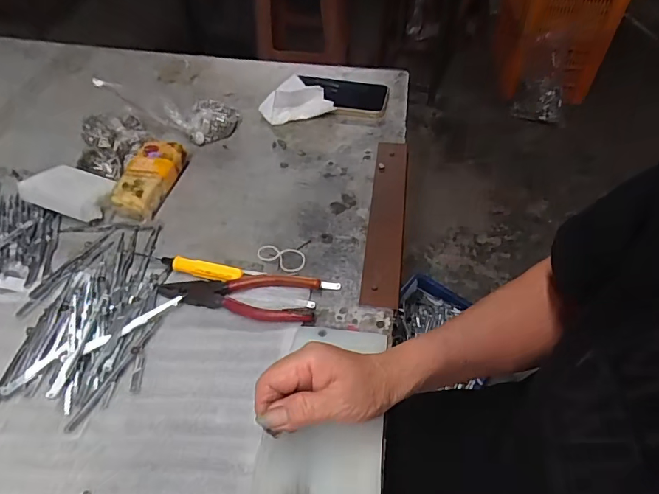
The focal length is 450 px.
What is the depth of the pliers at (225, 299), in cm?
43.1
